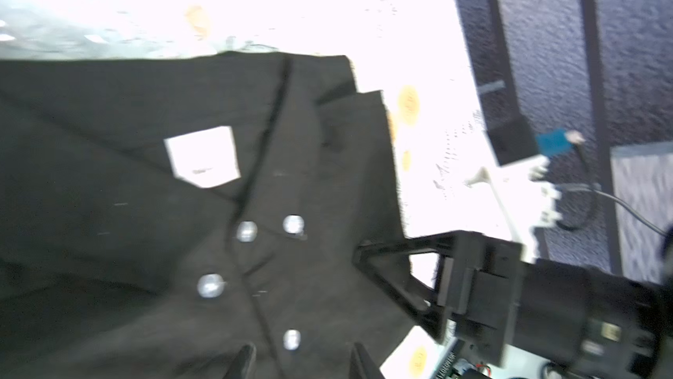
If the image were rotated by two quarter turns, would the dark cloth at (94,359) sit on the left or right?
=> Right.
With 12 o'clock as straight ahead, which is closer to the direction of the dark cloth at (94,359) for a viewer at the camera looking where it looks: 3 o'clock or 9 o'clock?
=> 9 o'clock.
